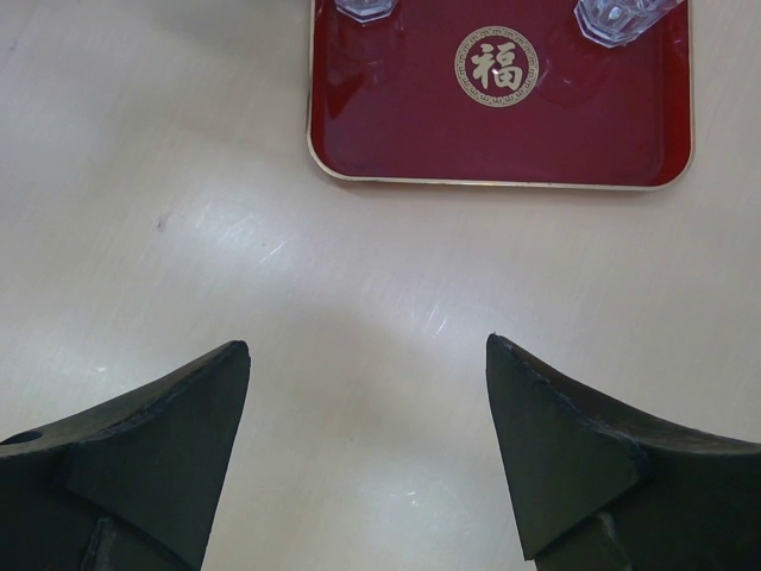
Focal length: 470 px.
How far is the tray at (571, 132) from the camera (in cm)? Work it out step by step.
Actual size ≈ 23.7 cm
Opposite edges: (309, 95), (691, 95)
Apparent size = 691 - 309 = 382 px
Depth = focal length · actual size / apparent size = 470 · 23.7 / 382 = 29.2 cm
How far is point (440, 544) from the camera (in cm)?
28.4
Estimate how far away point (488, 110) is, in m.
0.301
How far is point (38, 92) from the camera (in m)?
0.299
